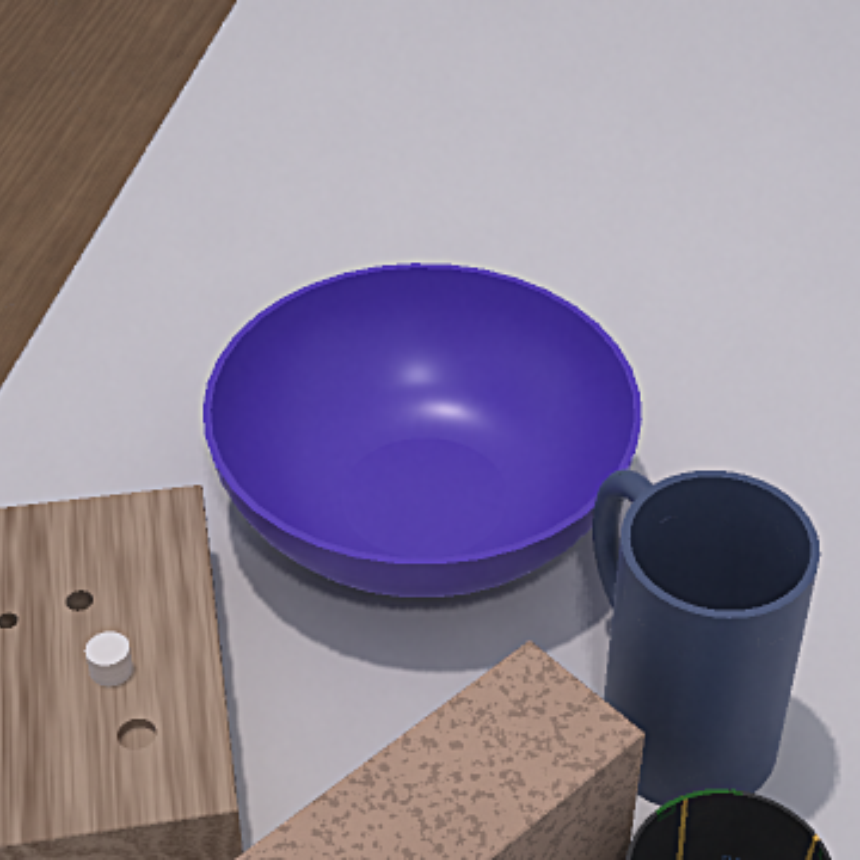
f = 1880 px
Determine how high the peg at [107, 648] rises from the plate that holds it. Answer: about 11 millimetres
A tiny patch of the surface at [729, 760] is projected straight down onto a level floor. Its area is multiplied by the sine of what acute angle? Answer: about 0 degrees
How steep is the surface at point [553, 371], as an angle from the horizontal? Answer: about 56 degrees
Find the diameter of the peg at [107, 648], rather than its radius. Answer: about 15 millimetres
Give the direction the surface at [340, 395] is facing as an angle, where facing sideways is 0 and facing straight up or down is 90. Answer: about 49 degrees
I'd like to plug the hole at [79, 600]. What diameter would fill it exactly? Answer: about 10 millimetres
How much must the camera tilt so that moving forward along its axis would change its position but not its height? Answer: about 44 degrees
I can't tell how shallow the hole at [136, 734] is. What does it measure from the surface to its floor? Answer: about 5 millimetres
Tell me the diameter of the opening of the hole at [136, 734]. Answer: about 13 millimetres
